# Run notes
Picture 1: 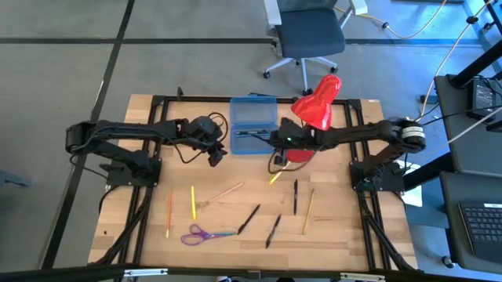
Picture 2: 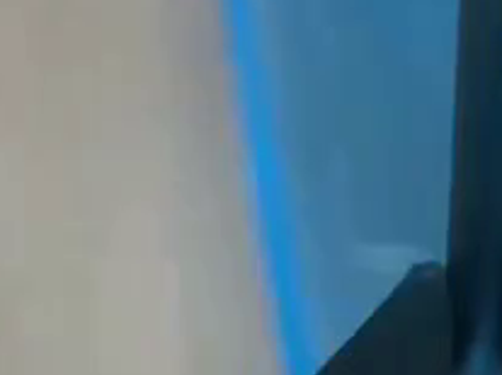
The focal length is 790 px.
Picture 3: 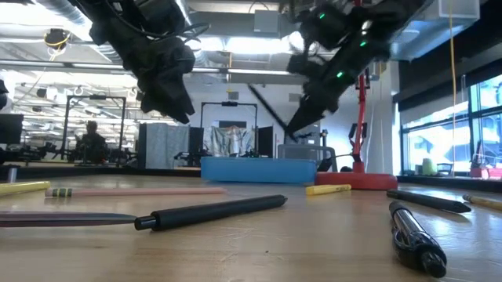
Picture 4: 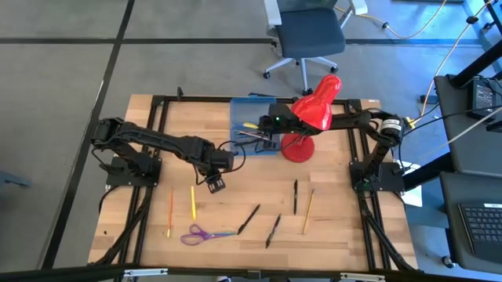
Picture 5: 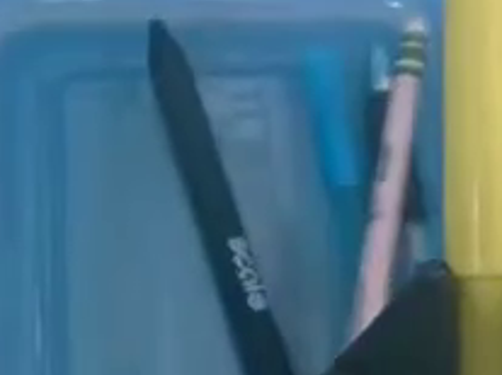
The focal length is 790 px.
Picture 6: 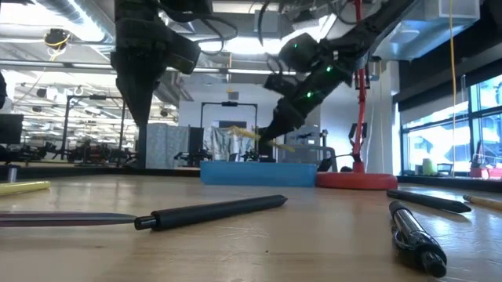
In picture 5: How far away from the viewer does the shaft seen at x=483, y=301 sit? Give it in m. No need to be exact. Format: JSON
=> {"result_m": 0.10}
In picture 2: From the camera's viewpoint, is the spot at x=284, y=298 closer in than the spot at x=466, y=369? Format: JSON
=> {"result": false}
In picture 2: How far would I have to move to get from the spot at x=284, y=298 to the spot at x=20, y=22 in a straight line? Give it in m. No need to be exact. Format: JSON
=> {"result_m": 0.10}
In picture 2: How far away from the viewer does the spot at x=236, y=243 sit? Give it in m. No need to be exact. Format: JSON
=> {"result_m": 0.21}
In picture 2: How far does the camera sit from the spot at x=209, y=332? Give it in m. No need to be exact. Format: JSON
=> {"result_m": 0.21}
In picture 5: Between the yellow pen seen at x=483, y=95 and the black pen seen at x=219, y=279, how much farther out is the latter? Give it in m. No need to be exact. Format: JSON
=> {"result_m": 0.10}
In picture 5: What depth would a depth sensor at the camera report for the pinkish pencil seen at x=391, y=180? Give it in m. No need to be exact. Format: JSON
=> {"result_m": 0.21}
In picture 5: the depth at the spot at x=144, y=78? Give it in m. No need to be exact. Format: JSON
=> {"result_m": 0.22}
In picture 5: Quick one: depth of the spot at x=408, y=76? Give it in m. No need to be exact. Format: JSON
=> {"result_m": 0.23}
